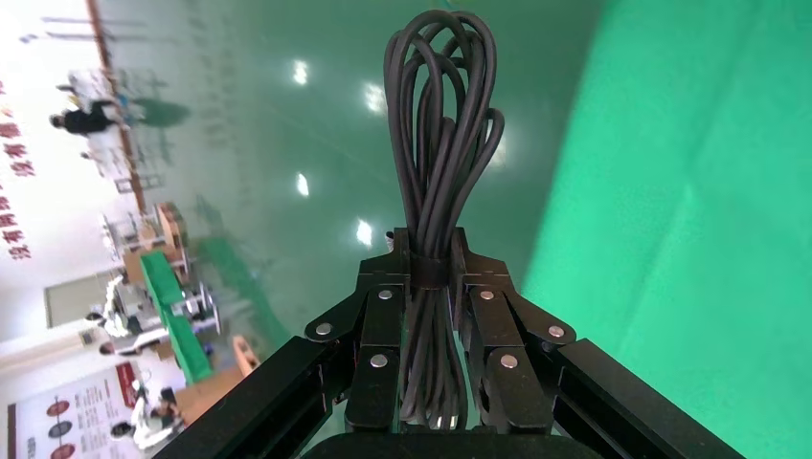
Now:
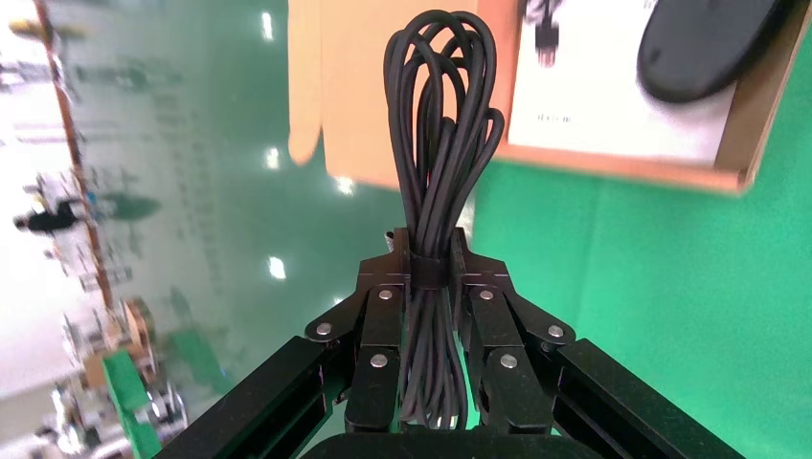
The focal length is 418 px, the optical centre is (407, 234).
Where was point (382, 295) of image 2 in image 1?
on the gripper
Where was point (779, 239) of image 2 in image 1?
out of view
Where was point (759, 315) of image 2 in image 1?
out of view
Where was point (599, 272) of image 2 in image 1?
[744, 76]
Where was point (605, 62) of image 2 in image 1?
out of view
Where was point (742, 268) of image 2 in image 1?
out of view
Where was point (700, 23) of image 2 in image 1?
out of view
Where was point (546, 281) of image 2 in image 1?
[670, 98]
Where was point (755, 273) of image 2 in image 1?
out of view
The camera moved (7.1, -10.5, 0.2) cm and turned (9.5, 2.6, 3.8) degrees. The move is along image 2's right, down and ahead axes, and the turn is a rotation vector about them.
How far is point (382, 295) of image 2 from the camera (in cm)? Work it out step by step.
Match in image 1: it moves with the camera, so can't triangulate
Estimated depth ≈ 12.4 cm
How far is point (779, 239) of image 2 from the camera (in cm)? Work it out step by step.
Match in image 1: out of view, so can't triangulate
Estimated depth ≈ 23.6 cm
